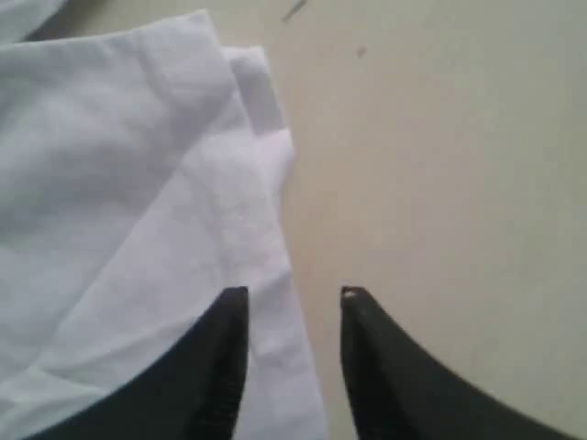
Input: From this vantage point, how far off is the spot at <216, 164>?
Output: Approximately 184 mm.
Input: Does the spot at <194, 414> lie farther from the camera than the spot at <401, 194>?
Output: No.
Input: How far does the spot at <281, 58> lie from the point of view of this shot?
Output: Approximately 183 mm.
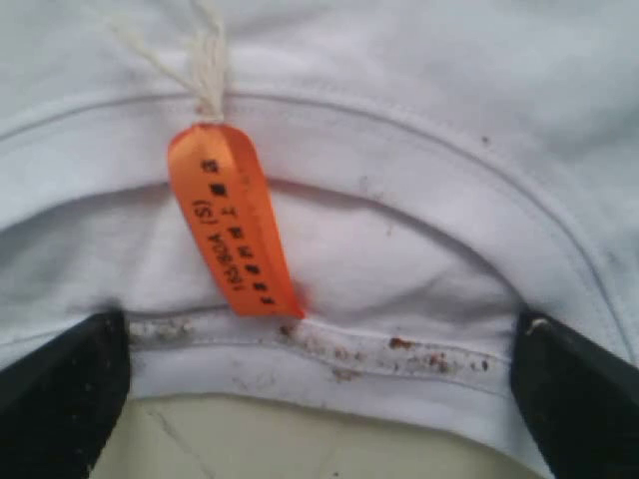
Input: From this vantage point, how far off is the spot at <368, 377>?
Output: Approximately 125 mm.
Input: How far does the spot at <620, 366> lie from the point of view of this shot?
Output: Approximately 90 mm.
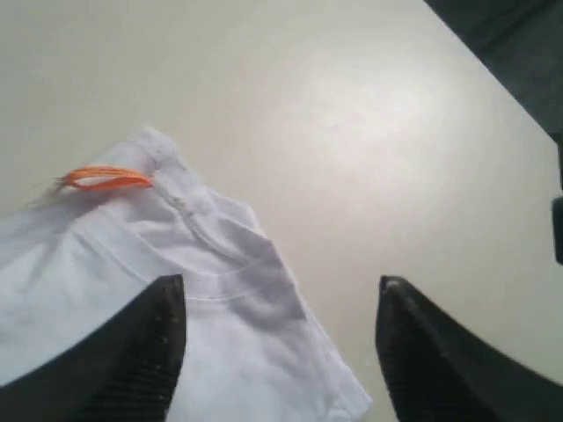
Input: From this vantage point, how far off is the spot at <57, 349>?
Output: Approximately 239 mm.
Input: How far does the spot at <219, 323> lie from the point of view of this shot?
Output: Approximately 296 mm.
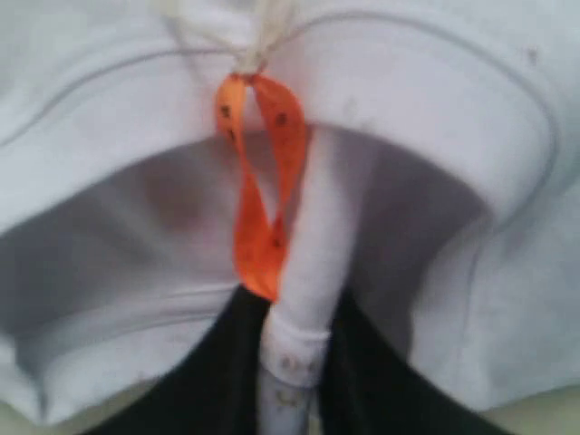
Input: From this vantage point, how far off is the spot at <237, 94>?
Output: Approximately 108 mm.
Input: How far does the spot at <284, 24> lie from the point of view of this shot?
Output: Approximately 107 mm.
